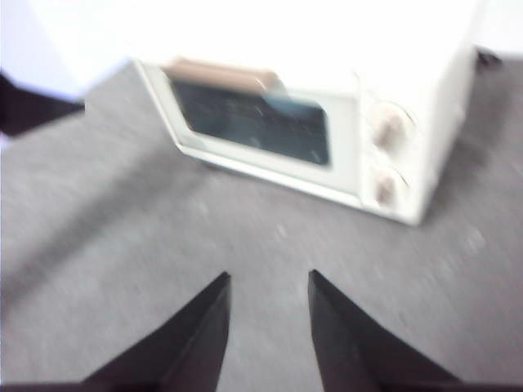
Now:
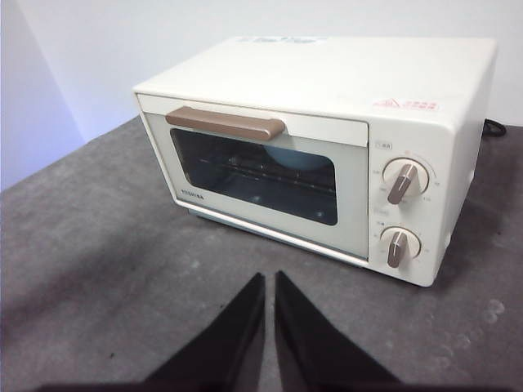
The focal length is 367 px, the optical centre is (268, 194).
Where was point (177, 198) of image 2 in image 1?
[180, 146]
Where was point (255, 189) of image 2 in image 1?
[254, 136]
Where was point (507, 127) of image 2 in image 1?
[503, 61]
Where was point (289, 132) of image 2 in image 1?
[283, 83]
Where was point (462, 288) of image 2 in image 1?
[447, 221]
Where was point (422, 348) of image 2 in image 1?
[406, 274]
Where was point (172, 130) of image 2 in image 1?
[170, 80]
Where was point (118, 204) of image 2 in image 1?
[124, 153]
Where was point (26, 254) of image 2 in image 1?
[44, 203]
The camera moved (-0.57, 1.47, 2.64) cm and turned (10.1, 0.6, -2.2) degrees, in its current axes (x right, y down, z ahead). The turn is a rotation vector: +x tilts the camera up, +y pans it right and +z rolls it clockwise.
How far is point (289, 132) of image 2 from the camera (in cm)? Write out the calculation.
Same point in image 1: (283, 83)
Lens distortion: small
With the camera's turn undone = (283, 83) rotated by (-10.1, -0.6, 2.2) degrees = (282, 151)
Shift in y = 151 - 132 = 19 px
Pixels from centre = 151 - 194 = -43 px
Depth = (focal length * move down - pixels from centre * move ahead) / shift = (367 * 1.47 - (-43) * 2.64) / 19 = (539.49 - (-113.52)) / 19 = 653.01 / 19 = 34.4 cm
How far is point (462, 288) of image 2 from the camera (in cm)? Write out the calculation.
Same point in image 1: (447, 221)
Lens distortion: small
With the camera's turn undone = (447, 221) rotated by (-10.1, -0.6, 2.2) degrees = (445, 294)
Shift in x = 445 - 462 = -17 px
Pixels from centre = 445 - 268 = 177 px
Depth = (focal length * move right - pixels from centre * move ahead) / shift = (367 * (-0.57) - 177 * 2.64) / (-17) = (-209.19 - 467.28) / (-17) = -676.47 / (-17) = 39.8 cm
